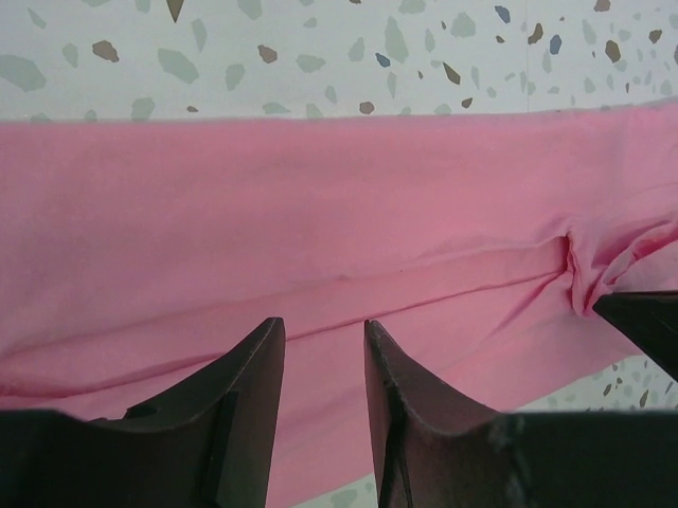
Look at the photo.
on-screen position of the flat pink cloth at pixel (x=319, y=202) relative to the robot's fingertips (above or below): above
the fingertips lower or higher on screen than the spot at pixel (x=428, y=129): lower
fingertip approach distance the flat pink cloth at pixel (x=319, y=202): 10.8 cm
